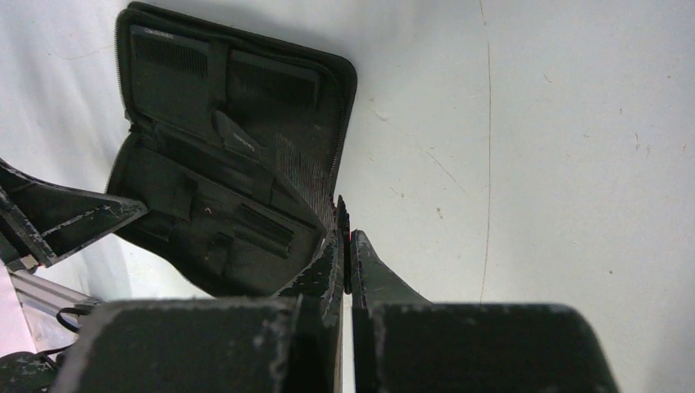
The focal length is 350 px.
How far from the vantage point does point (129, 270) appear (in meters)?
0.41

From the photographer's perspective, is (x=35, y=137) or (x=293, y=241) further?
(x=35, y=137)

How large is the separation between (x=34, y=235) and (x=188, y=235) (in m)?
0.10

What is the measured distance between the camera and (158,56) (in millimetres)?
266

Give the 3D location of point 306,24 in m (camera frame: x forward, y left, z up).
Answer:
(0.227, 0.029, 0.112)

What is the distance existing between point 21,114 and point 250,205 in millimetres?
372

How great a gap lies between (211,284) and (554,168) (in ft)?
0.88

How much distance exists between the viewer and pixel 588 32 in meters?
0.16

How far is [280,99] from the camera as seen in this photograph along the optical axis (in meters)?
0.23

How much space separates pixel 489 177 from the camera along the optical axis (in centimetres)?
20.3

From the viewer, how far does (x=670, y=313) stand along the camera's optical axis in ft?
0.59

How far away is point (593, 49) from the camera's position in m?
0.17

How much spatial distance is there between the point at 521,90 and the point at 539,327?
0.18m

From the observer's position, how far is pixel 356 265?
10.3 cm

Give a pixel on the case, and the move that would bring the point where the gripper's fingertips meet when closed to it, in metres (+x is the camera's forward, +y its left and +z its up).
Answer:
(205,164), offset (0.136, 0.117, 0.045)

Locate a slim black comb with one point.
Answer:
(307, 176)

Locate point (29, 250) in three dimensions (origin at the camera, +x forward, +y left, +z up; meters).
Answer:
(0.254, 0.233, -0.039)
